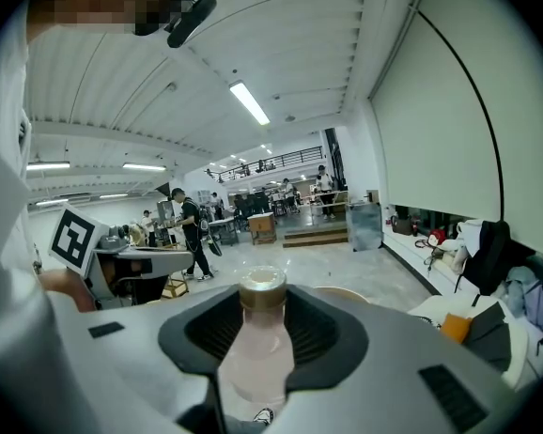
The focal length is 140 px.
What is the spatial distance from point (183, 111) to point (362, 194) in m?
3.73

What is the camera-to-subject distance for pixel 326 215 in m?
4.09

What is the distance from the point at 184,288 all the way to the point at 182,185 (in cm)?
361.6

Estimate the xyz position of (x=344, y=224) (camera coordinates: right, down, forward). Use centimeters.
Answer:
(170.3, 19.2, 312.6)

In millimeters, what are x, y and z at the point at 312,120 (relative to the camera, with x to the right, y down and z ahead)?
(991, -2297, 2936)

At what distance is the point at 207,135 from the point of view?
2.75 meters

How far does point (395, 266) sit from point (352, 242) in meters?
0.84

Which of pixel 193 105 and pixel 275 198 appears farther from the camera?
pixel 275 198

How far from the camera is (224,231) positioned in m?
4.09

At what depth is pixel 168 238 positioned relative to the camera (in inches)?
171.40

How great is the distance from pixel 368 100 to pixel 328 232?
270.0cm

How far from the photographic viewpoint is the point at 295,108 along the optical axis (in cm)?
239.8

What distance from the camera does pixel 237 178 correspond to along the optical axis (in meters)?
4.91

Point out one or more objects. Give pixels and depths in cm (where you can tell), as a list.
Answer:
- tan cap (261, 287): 9.1 cm
- translucent pinkish bottle (259, 349)

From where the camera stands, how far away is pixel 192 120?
6.737ft

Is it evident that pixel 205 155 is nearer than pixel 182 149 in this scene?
No

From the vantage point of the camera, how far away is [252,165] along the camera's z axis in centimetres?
495.5

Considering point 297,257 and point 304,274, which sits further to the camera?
point 297,257
